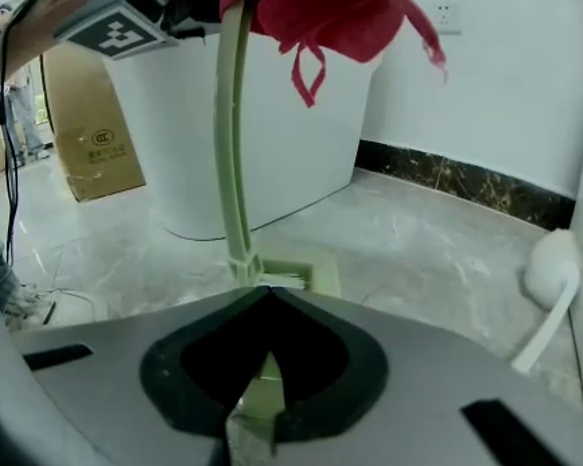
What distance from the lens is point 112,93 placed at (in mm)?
322

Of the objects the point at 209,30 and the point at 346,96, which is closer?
the point at 209,30

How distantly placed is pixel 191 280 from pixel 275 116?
0.878 ft

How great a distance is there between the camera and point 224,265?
29.3 cm

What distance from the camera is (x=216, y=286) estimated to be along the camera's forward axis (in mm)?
260

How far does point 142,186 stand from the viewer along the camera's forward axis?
20.33 inches

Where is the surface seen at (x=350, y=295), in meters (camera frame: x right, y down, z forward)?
(0.075, 0.081, 0.260)

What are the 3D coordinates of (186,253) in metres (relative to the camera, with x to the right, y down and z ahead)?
(-0.166, 0.039, 0.305)

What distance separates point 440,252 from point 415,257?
0.187 feet

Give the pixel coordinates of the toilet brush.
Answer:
[226,148]

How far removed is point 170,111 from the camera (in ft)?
0.62

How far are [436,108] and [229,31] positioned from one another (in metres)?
0.58

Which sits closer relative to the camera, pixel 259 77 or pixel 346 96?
pixel 259 77

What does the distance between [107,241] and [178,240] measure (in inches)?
5.98

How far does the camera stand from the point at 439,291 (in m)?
0.25

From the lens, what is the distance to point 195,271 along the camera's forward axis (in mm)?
277

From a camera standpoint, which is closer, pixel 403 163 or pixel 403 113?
pixel 403 113

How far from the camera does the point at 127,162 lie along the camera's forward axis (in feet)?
1.49
